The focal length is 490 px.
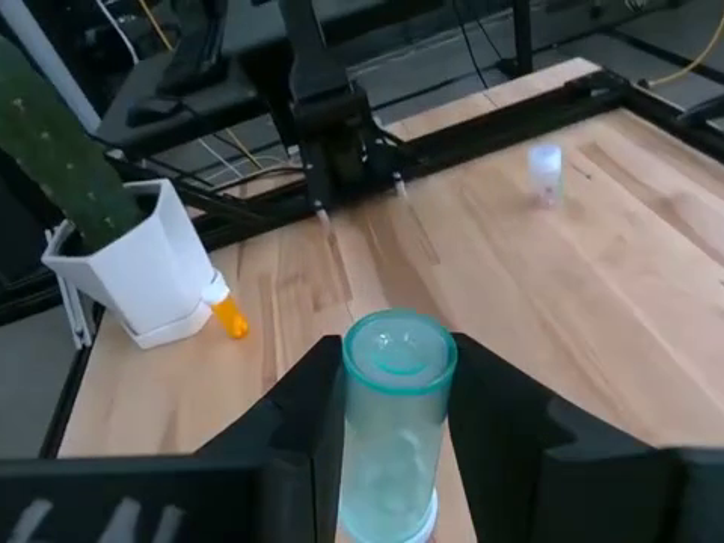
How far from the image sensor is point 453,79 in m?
2.84

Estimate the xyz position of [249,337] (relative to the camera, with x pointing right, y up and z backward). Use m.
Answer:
(-0.117, -0.068, -0.505)

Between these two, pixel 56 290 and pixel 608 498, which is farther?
pixel 56 290

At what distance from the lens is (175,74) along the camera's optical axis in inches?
40.30

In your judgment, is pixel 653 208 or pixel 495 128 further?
pixel 495 128

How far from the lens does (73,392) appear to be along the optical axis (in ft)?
1.69

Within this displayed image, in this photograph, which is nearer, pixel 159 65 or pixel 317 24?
pixel 317 24

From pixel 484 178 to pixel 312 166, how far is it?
220 mm

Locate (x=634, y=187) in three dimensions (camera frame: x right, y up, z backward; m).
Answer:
(0.285, 0.088, -0.514)

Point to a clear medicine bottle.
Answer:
(395,415)

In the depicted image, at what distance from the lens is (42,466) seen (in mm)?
35

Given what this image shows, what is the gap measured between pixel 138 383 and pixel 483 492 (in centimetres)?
49.4

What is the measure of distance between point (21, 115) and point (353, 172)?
14.10 inches

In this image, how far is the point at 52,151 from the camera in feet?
1.38

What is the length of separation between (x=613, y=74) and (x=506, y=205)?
0.28 metres

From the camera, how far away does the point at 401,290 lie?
1.624 ft

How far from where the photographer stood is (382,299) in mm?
493

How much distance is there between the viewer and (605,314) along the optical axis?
408 millimetres
